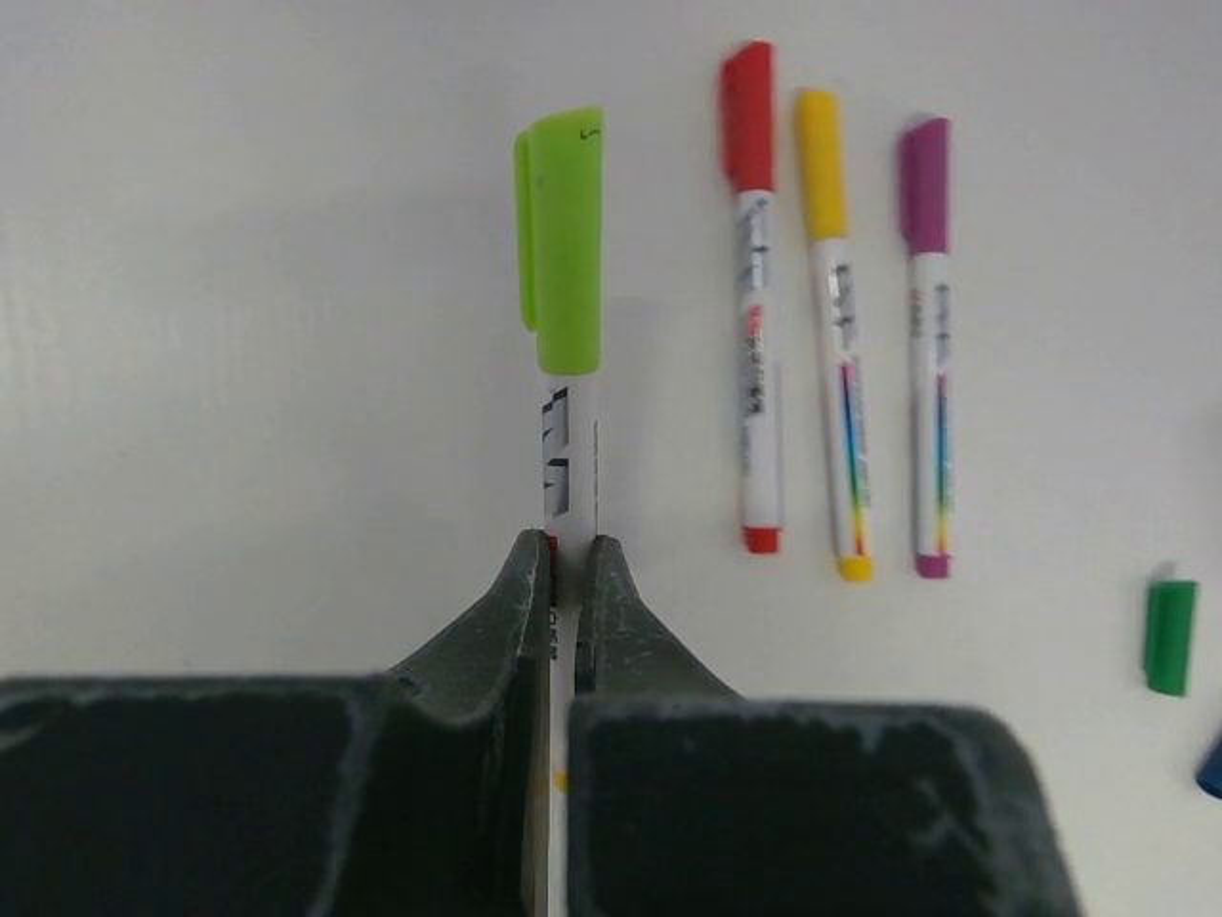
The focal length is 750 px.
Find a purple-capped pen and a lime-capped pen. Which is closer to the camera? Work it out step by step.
Purple-capped pen: pixel (927, 142), depth ≈ 22.4 cm
Lime-capped pen: pixel (558, 151), depth ≈ 11.8 cm
Compare the depths: 11.8 < 22.4
Closer: lime-capped pen
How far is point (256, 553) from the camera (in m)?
0.167
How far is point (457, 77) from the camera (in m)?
0.183
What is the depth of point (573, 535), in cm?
13.6
